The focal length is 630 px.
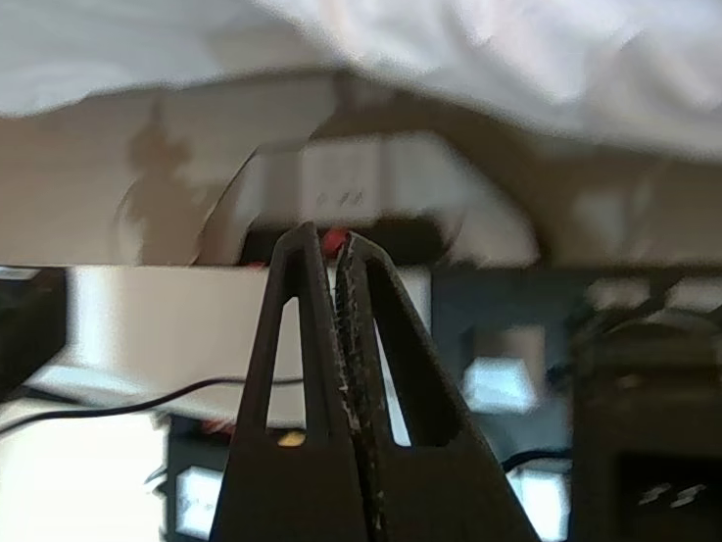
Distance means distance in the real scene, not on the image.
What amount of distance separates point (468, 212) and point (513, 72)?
0.381 meters

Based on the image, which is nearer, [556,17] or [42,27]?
[556,17]

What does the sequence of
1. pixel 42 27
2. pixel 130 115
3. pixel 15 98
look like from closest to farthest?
pixel 42 27, pixel 15 98, pixel 130 115

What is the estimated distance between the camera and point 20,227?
4.573 feet

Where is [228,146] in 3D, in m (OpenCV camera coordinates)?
(-0.241, -0.225, 1.136)

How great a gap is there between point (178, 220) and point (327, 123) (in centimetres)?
36.2

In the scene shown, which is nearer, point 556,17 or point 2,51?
point 556,17

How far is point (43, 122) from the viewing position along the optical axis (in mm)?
1327

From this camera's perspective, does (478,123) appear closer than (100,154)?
Yes

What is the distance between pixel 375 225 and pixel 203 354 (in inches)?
16.95

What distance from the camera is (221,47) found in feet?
2.234

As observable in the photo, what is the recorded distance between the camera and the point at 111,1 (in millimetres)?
598

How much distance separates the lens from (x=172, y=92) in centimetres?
117.2

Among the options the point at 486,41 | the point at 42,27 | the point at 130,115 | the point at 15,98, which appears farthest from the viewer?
the point at 130,115

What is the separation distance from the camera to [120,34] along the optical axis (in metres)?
0.669

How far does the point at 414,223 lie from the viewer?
791 mm

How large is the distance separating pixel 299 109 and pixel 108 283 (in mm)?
765

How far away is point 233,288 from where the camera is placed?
1.465 ft

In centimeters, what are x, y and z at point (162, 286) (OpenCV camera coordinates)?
(-12.7, 1.0, 39.3)

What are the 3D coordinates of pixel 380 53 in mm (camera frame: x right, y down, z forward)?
(11, -133, 396)

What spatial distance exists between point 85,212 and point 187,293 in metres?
1.017

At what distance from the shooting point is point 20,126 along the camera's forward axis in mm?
1362

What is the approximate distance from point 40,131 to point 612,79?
4.206 feet
